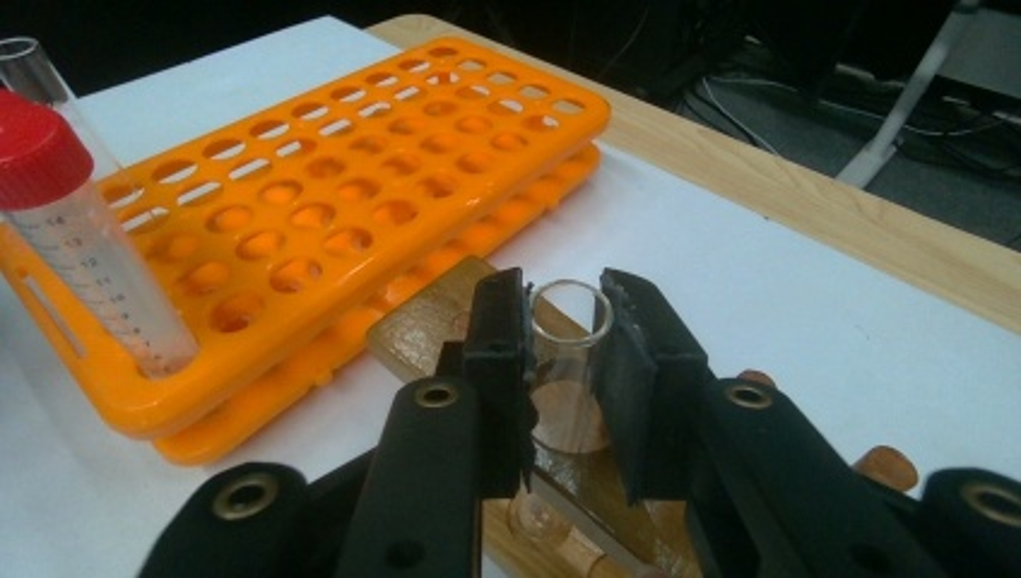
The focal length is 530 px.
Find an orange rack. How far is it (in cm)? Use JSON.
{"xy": [299, 217], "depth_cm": 20.3}
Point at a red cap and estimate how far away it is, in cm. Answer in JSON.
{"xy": [44, 155], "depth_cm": 9.8}
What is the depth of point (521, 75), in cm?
28.1
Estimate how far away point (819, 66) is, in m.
1.34
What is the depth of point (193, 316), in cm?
16.6
